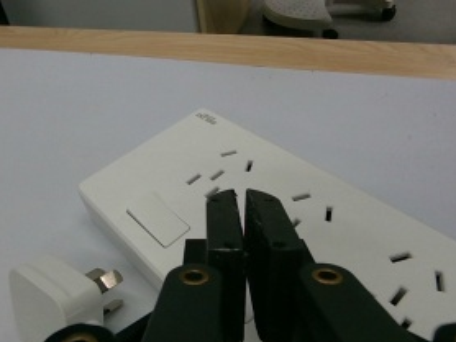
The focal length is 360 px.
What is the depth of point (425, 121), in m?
0.211
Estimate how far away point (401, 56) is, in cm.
30.4
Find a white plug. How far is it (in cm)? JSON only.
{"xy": [56, 298], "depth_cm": 11.7}
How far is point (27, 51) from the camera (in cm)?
34.8
